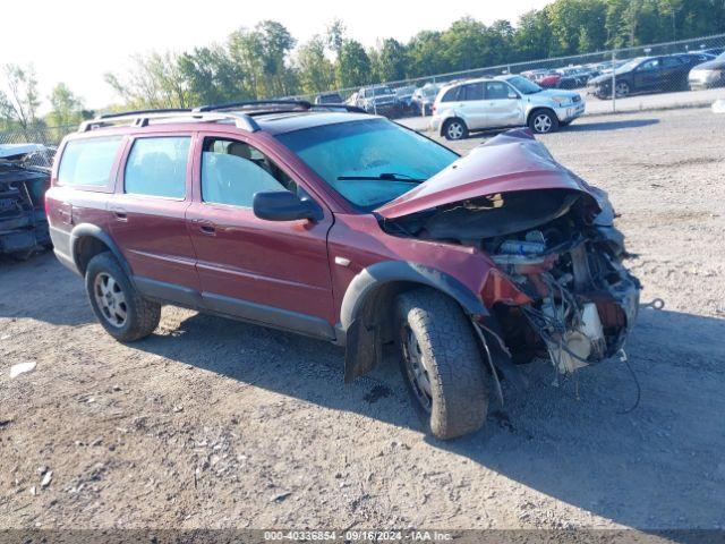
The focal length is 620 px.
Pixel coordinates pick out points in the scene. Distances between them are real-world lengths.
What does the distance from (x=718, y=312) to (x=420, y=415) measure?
2.58 m

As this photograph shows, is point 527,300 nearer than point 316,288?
Yes

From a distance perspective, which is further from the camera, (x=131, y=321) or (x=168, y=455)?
(x=131, y=321)

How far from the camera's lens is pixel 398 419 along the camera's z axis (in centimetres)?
387

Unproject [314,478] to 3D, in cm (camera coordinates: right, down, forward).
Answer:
(-26, 113, 340)

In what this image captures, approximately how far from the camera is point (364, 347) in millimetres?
3715

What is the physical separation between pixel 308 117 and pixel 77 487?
2949 millimetres

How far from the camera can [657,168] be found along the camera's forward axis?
9812 mm

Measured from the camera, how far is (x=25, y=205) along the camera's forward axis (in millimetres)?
9211

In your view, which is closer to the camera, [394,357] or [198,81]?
[394,357]

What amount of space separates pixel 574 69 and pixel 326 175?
37.5 metres

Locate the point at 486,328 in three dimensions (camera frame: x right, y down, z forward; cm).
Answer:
(65, 29, 322)

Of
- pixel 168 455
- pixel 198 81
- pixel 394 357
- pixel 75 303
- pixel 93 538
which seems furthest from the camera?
pixel 198 81

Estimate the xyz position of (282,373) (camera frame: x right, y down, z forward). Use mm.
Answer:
(-599, 760, 4641)

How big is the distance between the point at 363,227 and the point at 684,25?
69.8m

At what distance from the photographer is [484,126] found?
17.5 meters

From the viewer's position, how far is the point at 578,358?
3285mm

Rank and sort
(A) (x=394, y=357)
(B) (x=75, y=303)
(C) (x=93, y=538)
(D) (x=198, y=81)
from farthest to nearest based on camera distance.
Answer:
(D) (x=198, y=81) → (B) (x=75, y=303) → (A) (x=394, y=357) → (C) (x=93, y=538)

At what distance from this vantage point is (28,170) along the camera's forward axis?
9648mm

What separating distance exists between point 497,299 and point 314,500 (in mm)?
1408

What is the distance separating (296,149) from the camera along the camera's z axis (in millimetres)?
4086

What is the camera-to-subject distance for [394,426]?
3805mm

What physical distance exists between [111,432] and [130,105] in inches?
2159
